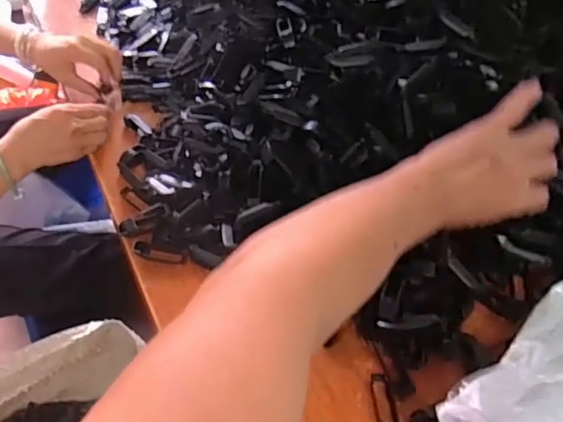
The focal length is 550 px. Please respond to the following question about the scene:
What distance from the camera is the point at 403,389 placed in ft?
1.71

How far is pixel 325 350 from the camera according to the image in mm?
536

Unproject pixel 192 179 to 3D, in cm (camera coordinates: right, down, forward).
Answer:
(-10.1, -3.5, 60.3)

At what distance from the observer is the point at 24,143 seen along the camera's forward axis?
0.58 meters

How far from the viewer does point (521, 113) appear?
507mm

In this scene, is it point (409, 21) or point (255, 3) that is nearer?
point (409, 21)

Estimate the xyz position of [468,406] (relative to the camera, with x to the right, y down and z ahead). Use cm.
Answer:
(12.8, 14.2, 45.4)

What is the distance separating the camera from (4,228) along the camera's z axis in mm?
733

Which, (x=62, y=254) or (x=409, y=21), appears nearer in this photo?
(x=409, y=21)

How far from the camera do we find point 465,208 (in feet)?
1.54

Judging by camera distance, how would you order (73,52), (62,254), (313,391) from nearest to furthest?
(313,391), (73,52), (62,254)

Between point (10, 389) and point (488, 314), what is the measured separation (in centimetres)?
45.0

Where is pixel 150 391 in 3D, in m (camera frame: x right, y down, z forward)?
(-0.052, 0.070, 0.212)

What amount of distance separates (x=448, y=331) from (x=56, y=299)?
1.682ft

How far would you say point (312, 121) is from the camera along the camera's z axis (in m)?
0.59

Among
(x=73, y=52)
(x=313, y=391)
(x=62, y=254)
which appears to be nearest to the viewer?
(x=313, y=391)

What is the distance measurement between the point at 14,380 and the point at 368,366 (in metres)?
0.31

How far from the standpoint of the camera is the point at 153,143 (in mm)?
647

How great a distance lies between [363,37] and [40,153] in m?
0.38

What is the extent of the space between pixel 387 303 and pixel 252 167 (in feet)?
0.59

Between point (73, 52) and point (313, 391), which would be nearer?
point (313, 391)

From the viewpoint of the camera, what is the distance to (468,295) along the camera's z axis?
56.8 cm

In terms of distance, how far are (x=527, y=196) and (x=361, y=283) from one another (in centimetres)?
23.9
